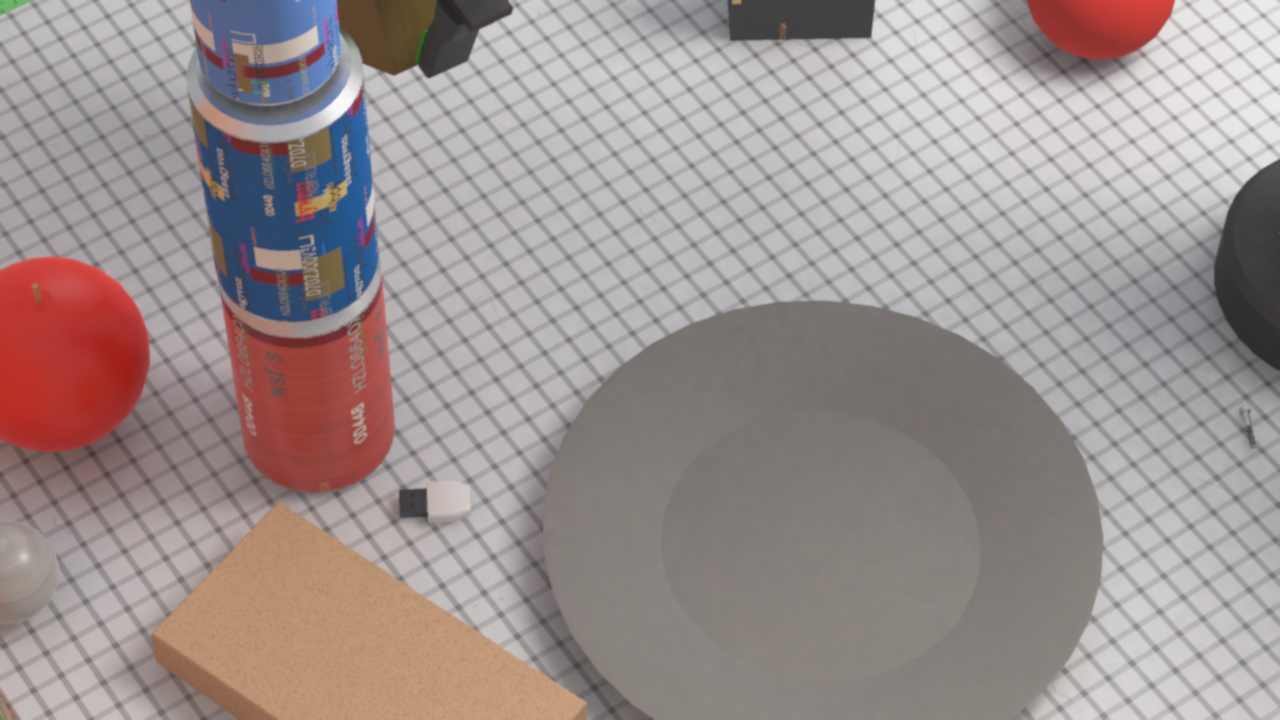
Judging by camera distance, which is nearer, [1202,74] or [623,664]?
[623,664]

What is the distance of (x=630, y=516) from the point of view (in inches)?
54.37

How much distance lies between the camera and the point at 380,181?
149.6 cm

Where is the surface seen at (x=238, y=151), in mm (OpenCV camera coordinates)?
(-149, -78, 1208)

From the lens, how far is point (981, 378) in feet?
4.649

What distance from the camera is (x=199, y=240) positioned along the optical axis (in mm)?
1475

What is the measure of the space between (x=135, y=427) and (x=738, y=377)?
264mm

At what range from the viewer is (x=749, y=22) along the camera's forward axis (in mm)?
1538

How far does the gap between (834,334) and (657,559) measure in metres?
0.136

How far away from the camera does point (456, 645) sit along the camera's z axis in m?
1.325

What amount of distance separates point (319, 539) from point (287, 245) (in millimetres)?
157

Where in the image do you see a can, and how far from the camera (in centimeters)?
[289,194], 122.6 centimeters

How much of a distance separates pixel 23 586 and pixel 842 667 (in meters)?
0.338

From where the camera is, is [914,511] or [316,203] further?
[914,511]

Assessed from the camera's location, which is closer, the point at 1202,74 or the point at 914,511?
the point at 914,511

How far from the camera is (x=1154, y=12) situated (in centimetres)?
150.6

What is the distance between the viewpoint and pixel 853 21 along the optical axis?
154.0 centimetres

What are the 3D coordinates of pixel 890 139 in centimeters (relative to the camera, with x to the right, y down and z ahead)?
(11.7, -10.3, 151.5)

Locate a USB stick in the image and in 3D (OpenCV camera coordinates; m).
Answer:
[436,502], at (-0.087, 0.061, 1.385)
